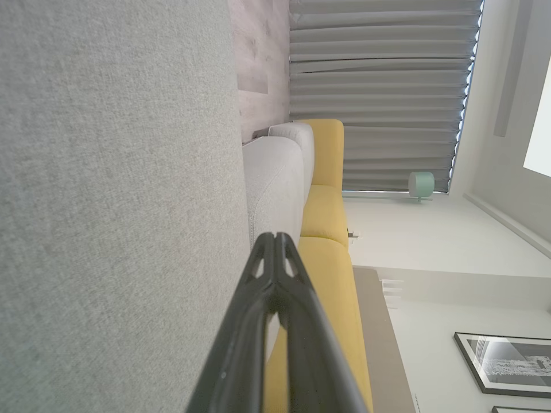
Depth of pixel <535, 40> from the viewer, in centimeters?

253.1 cm.

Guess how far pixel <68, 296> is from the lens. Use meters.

0.116 m.

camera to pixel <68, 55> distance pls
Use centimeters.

11.7 cm.

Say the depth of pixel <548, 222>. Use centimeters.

224.9 cm.

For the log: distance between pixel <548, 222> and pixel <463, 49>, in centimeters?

202.4 cm.

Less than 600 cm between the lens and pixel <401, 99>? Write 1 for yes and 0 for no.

1

